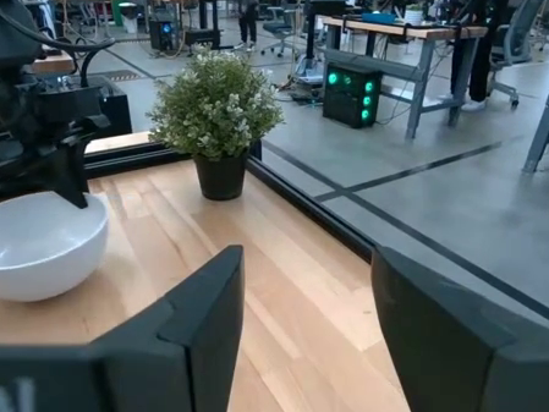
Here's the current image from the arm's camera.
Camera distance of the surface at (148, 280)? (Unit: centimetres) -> 45.4 centimetres
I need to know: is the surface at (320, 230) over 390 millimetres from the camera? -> yes
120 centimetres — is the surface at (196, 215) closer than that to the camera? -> yes
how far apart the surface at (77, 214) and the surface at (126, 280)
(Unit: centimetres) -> 10.3 centimetres
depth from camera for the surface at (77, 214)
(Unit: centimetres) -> 47.1 centimetres
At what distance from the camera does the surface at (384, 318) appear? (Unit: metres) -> 0.095 metres
